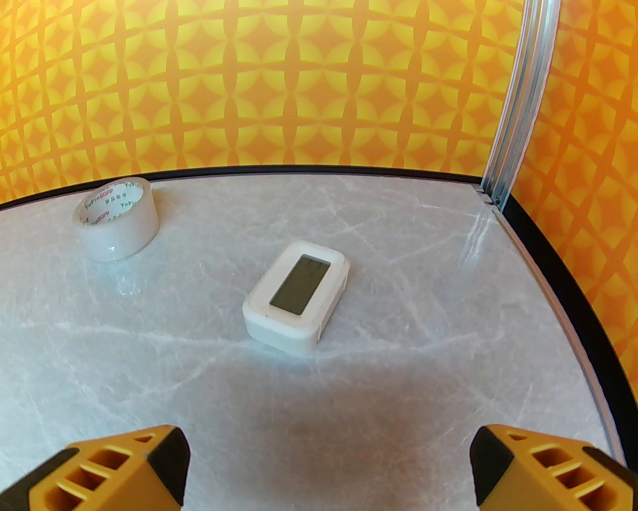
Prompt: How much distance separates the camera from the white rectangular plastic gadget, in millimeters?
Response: About 230 millimetres

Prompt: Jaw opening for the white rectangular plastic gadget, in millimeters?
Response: About 56 millimetres

